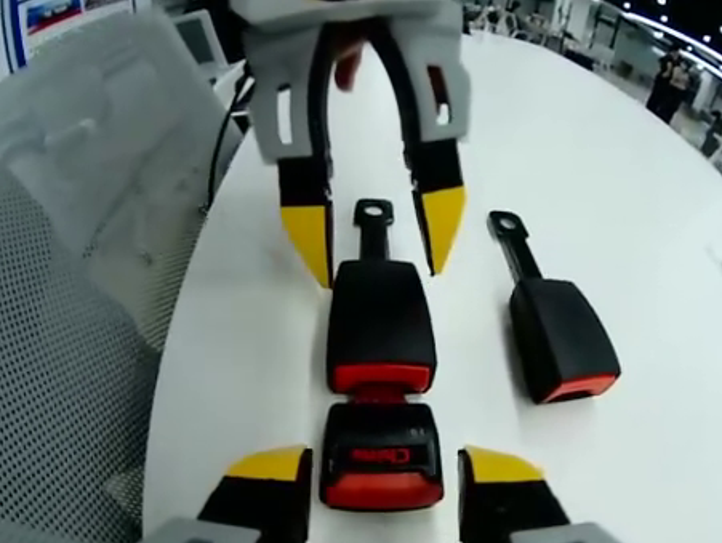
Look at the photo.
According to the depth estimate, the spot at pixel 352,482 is 105 mm from the camera.
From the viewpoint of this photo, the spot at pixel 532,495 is 67 mm away.
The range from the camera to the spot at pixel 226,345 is 173 mm.
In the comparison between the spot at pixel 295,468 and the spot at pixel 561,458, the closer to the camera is the spot at pixel 295,468.
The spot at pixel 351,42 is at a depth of 140 mm.
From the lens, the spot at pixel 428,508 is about 121 mm away.
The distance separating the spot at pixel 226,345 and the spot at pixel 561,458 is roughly 190 mm.
